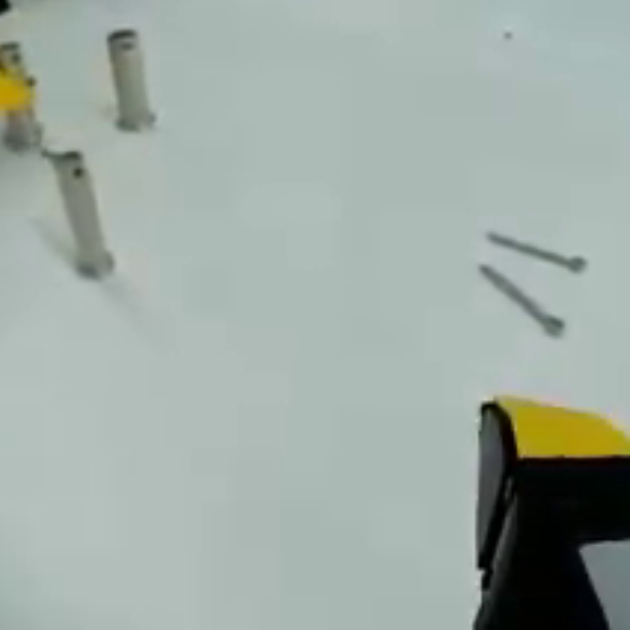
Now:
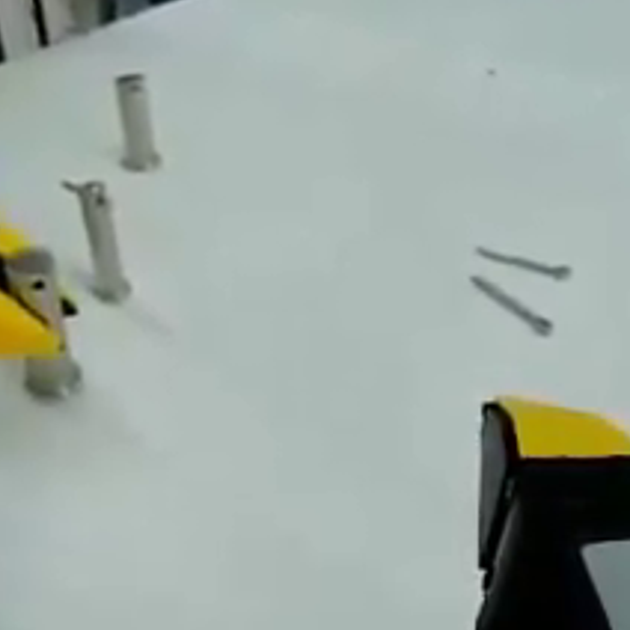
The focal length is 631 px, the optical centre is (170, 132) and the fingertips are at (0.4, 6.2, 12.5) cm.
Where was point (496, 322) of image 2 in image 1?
[505, 316]
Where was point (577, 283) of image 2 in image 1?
[592, 276]
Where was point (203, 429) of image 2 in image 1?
[188, 422]
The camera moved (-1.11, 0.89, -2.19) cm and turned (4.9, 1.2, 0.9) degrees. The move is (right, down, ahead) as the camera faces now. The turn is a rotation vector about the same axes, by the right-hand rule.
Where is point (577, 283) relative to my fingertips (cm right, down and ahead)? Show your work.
Same point in image 1: (592, 276)
Lens distortion: too large to triangulate
Depth ≈ 26.3 cm
Right of the camera ≈ 20.4 cm
Down from the camera ≈ 7.6 cm
Offset = (right, down, depth) - fingertips = (20.4, 7.6, 26.3) - (0.4, 6.2, 12.5) = (20.0, 1.4, 13.8) cm
Between the fingers? no
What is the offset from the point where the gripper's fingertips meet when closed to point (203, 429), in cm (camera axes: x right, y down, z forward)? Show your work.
Same point in image 1: (188, 422)
Lens distortion: large, but it has little effect on this depth
Corrected for the turn = (188, 422) rotated by (-4.9, -1.2, -0.9) degrees = (180, 490)
Parallax in y = 490 - 429 = 61 px
Pixels from centre = 490 - 132 = 358 px
Depth = (focal length * move down - pixels from centre * move ahead) / parallax = (631 * 0.89 - 358 * (-2.19)) / 61 = (561.59 - (-784.02)) / 61 = 1345.61 / 61 = 22.1 cm
Right of the camera ≈ 1.2 cm
Down from the camera ≈ 11.3 cm
Offset = (right, down, depth) - fingertips = (1.2, 11.3, 22.1) - (0.4, 6.2, 12.5) = (0.8, 5.1, 9.6) cm
Between the fingers? no
